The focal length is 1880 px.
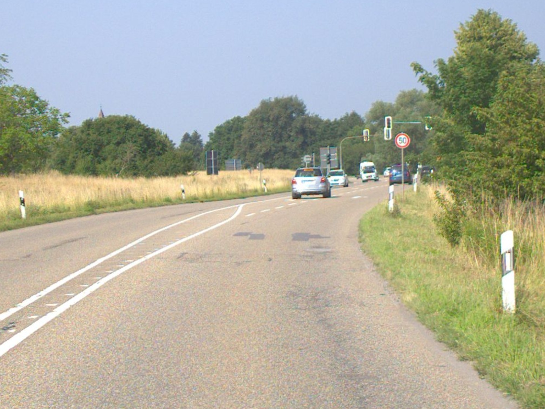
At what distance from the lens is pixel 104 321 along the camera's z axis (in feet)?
64.4

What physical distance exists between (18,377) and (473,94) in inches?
2398

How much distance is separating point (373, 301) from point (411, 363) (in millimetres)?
7695

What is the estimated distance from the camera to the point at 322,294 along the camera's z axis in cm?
2504

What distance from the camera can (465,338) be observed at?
57.3ft

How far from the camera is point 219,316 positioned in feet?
68.5

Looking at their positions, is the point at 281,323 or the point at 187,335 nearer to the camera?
the point at 187,335

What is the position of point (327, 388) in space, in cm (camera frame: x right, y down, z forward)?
(41, 138, 1419)

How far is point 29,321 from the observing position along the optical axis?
19.6m

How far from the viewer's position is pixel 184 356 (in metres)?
16.3

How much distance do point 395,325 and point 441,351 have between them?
288cm

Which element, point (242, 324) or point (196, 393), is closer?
point (196, 393)

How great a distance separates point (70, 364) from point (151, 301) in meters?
7.57

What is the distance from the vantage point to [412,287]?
25.3 meters

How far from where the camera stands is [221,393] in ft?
44.5

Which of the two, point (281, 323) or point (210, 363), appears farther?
point (281, 323)

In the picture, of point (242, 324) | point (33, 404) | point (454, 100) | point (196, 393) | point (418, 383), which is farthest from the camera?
point (454, 100)

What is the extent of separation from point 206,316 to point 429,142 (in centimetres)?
5599

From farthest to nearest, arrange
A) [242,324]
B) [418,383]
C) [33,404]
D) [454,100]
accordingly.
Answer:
1. [454,100]
2. [242,324]
3. [418,383]
4. [33,404]

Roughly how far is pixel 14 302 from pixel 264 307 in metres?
2.99

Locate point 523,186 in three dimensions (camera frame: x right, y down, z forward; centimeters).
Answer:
(482, -34, 3648)

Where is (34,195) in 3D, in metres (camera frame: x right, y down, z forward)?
(-7.07, -0.25, 55.70)

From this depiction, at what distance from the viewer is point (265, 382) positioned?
566 inches
